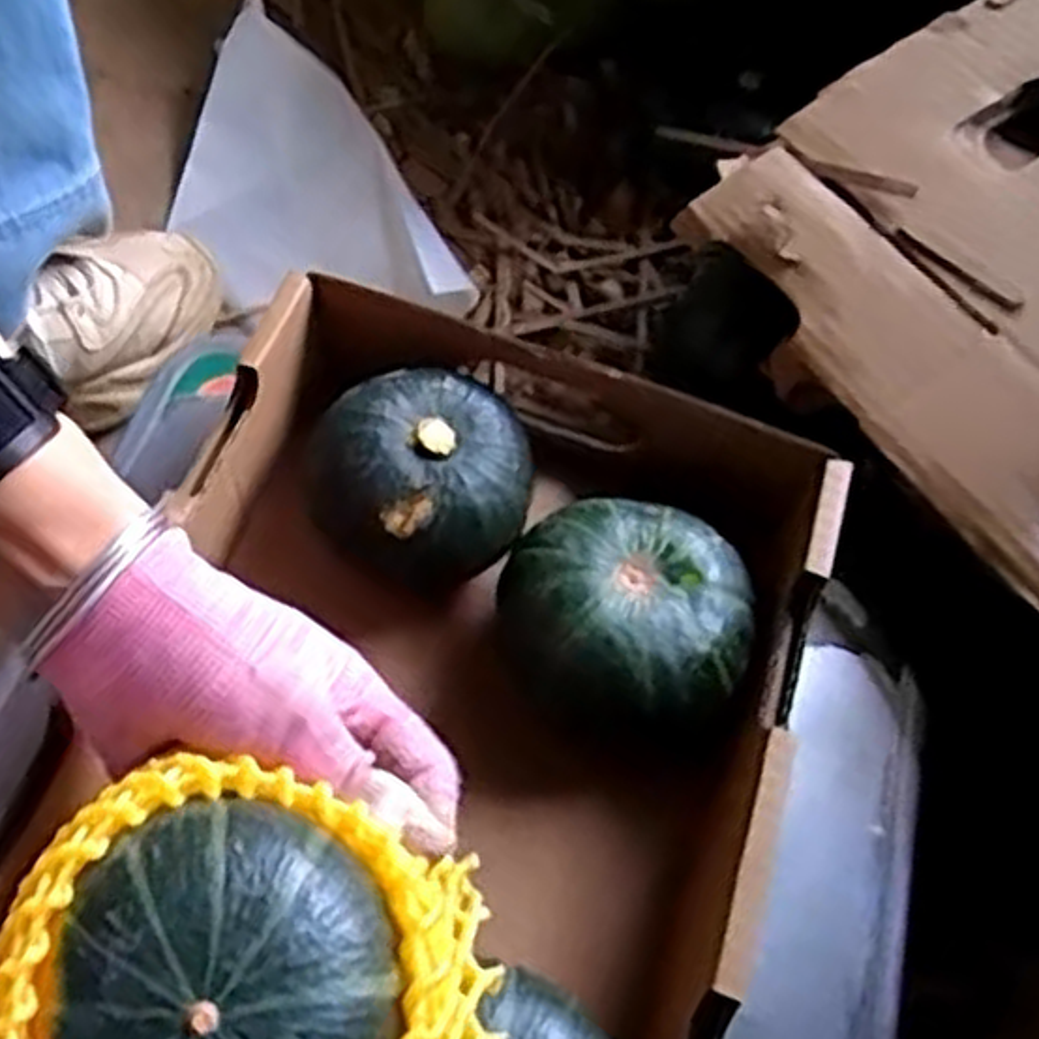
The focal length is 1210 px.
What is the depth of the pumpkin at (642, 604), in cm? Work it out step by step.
Opposite edges: (494, 621), (757, 622)
Physical size ≈ 9.6 cm
Apparent size = √((757 − 494)² + (622 − 621)²) = 263 px
Distance from the camera = focal length × physical size / apparent size = 1210 × 9.6 / 263 = 44.2 cm
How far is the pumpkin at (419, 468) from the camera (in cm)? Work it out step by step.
Opposite edges: (304, 476), (535, 476)
Physical size ≈ 8.9 cm
Apparent size = 535 − 304 = 231 px
Distance from the camera = focal length × physical size / apparent size = 1210 × 8.9 / 231 = 46.6 cm
